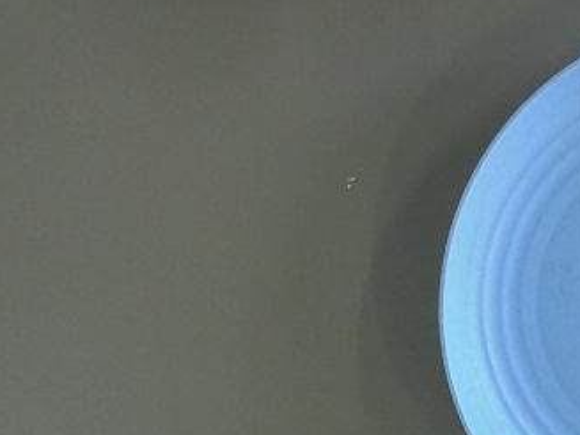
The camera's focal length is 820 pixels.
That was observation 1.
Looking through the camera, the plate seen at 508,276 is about 33.3 centimetres away.
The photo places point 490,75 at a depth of 34.0 centimetres.
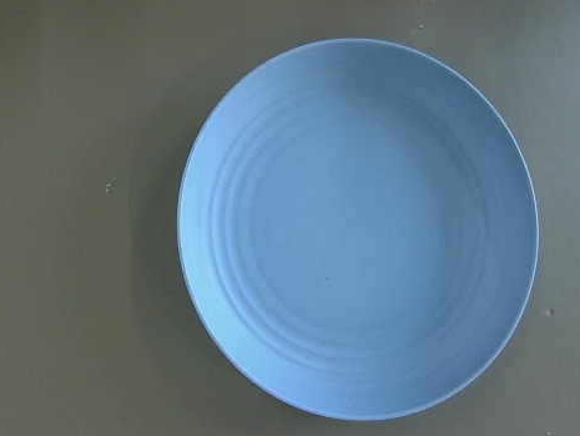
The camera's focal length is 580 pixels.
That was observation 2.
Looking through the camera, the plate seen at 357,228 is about 37.1 centimetres away.
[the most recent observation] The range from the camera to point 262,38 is 36.9 centimetres.
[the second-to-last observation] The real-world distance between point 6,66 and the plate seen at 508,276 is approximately 22.0 centimetres.
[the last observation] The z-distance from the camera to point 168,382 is 34.0 centimetres.
